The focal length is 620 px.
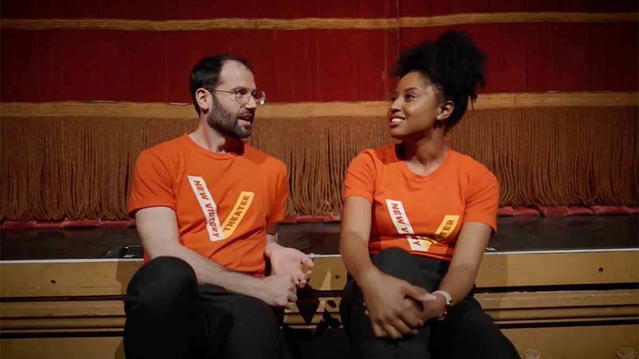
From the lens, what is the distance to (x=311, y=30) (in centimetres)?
235

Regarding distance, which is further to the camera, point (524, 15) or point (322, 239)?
point (524, 15)

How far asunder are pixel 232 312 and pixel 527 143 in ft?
5.06

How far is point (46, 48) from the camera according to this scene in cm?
230

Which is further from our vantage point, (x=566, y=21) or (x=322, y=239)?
(x=566, y=21)

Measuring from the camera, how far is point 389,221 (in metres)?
1.38

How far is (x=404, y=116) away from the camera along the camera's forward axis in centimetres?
141

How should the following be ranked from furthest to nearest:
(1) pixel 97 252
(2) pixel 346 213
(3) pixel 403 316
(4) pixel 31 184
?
1. (4) pixel 31 184
2. (1) pixel 97 252
3. (2) pixel 346 213
4. (3) pixel 403 316

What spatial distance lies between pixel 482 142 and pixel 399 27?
545mm

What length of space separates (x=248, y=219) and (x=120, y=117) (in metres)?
1.11

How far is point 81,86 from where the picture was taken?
2.31 m

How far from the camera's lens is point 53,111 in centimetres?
231

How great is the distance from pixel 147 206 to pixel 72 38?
1255mm

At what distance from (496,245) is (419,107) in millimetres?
638

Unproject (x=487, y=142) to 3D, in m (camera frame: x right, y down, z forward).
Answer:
(0.65, -0.14, 2.39)

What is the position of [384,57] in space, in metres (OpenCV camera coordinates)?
(0.25, -0.47, 2.36)

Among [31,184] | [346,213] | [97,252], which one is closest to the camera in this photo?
[346,213]

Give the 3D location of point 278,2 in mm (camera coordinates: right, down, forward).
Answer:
(-157, -672, 2342)

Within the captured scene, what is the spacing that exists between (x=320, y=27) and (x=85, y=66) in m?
0.90

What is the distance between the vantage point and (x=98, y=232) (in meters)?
2.18

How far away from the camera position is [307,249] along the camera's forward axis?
185 centimetres

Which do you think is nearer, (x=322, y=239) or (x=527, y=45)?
(x=322, y=239)

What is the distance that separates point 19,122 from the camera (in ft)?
7.55
